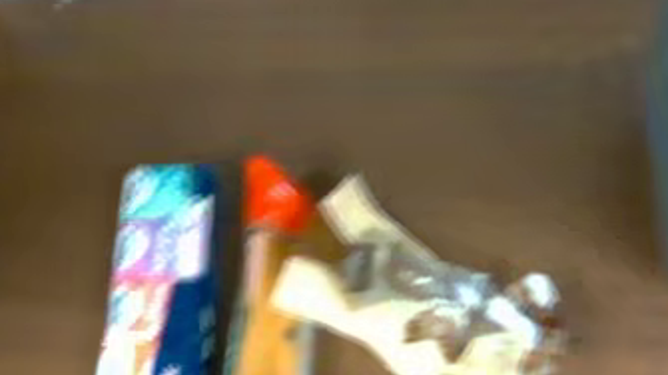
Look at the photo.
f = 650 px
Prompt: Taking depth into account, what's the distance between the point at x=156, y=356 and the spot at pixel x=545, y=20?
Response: 18.8in.

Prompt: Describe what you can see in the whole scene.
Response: Several items lie on a plain brown surface, mostly in the lower half of the view. On the left is a long item patterned in teal, pink, white and dark blue, and next to it is a long tan or orange item with a bright red-orange end. To the right is a crumpled-looking item in cream, silvery grey and brown.

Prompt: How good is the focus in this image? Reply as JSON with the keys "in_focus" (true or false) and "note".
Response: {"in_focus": false, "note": "The whole image is blurry, with soft edges and no readable text."}

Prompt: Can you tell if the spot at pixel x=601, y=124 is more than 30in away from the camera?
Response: No.

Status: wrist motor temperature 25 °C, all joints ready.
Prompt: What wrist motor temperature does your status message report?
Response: The wrist motor temperature is reported as 25 °C.

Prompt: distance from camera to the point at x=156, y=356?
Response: 18.3in.

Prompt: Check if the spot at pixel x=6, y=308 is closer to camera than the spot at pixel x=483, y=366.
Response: No.

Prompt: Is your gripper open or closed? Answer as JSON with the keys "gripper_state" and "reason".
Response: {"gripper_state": "unknown", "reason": "No pair of fingers or jaws can be clearly made out in the view, so the state can't be told."}

